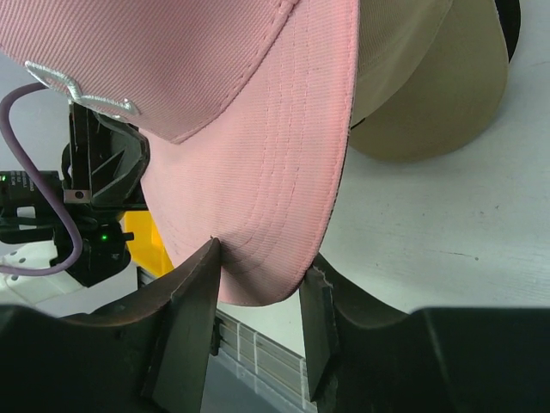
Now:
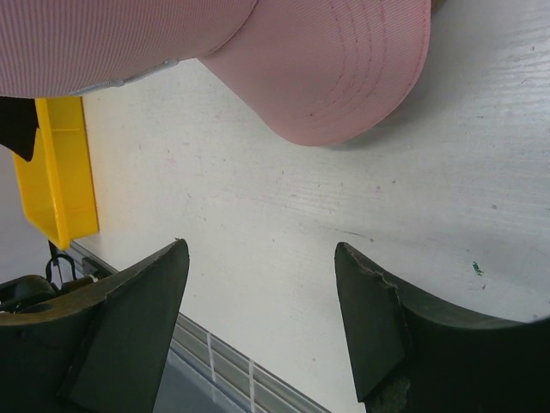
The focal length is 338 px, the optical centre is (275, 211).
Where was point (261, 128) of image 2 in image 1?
[368, 170]
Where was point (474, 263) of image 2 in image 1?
out of view
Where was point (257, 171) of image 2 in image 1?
[362, 205]
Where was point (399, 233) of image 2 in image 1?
[504, 251]
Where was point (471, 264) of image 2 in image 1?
out of view
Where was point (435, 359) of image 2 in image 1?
on the gripper
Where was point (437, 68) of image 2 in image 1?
[533, 115]
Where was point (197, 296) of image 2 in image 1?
[293, 322]
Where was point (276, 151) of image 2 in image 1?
[382, 187]
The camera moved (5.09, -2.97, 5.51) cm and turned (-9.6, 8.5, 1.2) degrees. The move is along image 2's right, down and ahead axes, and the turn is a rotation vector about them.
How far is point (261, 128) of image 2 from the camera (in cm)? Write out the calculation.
In image 1: (368, 170)
Lens distortion: small
With the camera's turn undone = (368, 170) rotated by (9.6, -8.5, -1.2) degrees = (317, 111)
Parallax in x = 317 - 261 = 56 px
Pixels from centre = 317 - 275 = 42 px
Depth = (focal length * move right - pixels from centre * move ahead) / parallax = (338 * 5.09 - 42 * 5.51) / 56 = (1720.42 - 231.42) / 56 = 1489 / 56 = 26.6 cm
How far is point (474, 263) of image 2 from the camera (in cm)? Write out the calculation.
In image 1: out of view, so can't triangulate
Depth ~ 17.9 cm
